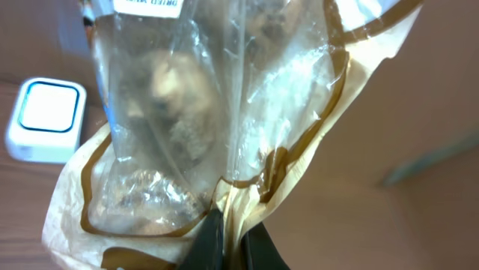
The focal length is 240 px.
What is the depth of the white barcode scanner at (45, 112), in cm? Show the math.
True size ≈ 14.1 cm
Opposite edges: (39, 161), (51, 78)
Size in the image = √((51 − 39)² + (161 − 78)²) = 84 px
Distance = focal length × true size / size in the image = 240 × 14.1 / 84 = 40.3 cm
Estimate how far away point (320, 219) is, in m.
0.55
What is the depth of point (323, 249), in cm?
50.6
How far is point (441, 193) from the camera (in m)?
0.70
